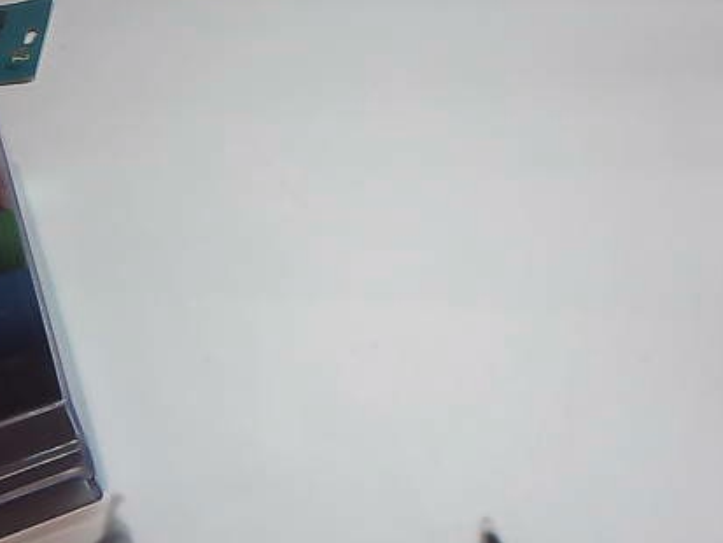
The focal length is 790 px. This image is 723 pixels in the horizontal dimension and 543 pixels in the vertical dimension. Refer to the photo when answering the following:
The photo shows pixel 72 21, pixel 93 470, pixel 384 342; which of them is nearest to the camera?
pixel 93 470

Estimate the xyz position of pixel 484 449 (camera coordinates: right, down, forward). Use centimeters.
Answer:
(3.8, 5.6, 25.2)

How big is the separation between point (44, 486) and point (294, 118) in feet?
0.80

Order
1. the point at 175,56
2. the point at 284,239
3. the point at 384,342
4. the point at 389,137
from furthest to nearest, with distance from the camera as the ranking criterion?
the point at 175,56, the point at 389,137, the point at 284,239, the point at 384,342

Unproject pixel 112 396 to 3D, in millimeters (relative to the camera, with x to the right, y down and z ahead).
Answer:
(-84, 42, 274)

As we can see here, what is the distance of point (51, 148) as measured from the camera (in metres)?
0.40

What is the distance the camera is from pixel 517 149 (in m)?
0.39

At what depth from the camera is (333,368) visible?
280mm

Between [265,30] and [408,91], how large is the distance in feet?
0.42

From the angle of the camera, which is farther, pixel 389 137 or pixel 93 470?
pixel 389 137

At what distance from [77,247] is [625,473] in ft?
0.76

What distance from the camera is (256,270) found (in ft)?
1.06

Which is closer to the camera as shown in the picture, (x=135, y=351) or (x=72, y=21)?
(x=135, y=351)

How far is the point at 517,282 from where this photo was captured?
312mm

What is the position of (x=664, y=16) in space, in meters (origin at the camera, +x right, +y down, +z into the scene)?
(0.198, -0.166, 0.511)

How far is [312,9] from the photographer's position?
0.54 meters

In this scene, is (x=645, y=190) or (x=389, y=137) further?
(x=389, y=137)

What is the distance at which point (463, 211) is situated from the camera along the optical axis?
1.153 ft

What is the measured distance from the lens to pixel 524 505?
0.24m

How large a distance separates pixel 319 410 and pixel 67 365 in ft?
0.30

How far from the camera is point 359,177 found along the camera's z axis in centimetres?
37.4

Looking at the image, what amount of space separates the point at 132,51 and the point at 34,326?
0.942 feet

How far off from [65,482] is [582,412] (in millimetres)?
160
